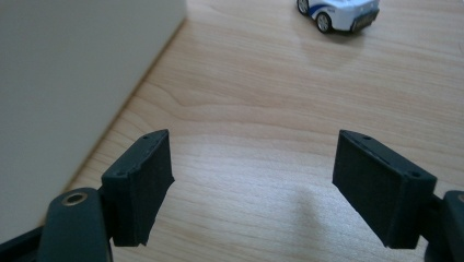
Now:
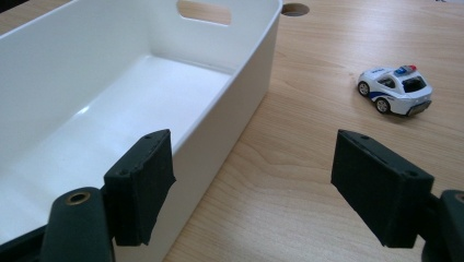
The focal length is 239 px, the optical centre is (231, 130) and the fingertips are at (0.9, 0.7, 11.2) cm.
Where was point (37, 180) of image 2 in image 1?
out of view
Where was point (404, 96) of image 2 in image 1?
[346, 4]
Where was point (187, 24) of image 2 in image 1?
out of view
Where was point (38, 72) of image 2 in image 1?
out of view
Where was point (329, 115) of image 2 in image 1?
[262, 40]
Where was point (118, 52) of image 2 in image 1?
out of view
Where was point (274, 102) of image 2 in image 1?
[193, 31]
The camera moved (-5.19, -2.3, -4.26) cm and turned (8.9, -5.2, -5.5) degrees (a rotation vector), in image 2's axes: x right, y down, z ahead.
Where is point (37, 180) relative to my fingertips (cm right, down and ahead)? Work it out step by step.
In image 1: out of view, so can't triangulate
Depth ≈ 21.5 cm
Right of the camera ≈ -17.7 cm
Down from the camera ≈ 4.6 cm
From the fingertips = (right, down, depth) - fingertips = (-17.7, 4.6, 21.5) - (0.9, 0.7, 11.2) = (-18.6, 3.9, 10.3) cm
Between the fingers? no
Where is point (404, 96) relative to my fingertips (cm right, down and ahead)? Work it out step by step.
In image 1: (346, 4)
Lens distortion: small
With the camera's turn undone = (346, 4) rotated by (-8.9, 5.2, 5.5) degrees = (375, 55)
Disparity in y = 55 - 96 = -41 px
Pixels from centre = 55 - 130 = -75 px
Depth = (focal length × move down - pixels from centre × move ahead) / disparity = (239 × (-2.3) - (-75) × (-4.26)) / (-41) = (-549.7 - 319.5) / (-41) = -869.2 / (-41) = 21.2 cm
Right of the camera ≈ 15.5 cm
Down from the camera ≈ -3.1 cm
From the fingertips = (right, down, depth) - fingertips = (15.5, -3.1, 21.2) - (0.9, 0.7, 11.2) = (14.6, -3.8, 10.0) cm
Between the fingers? no
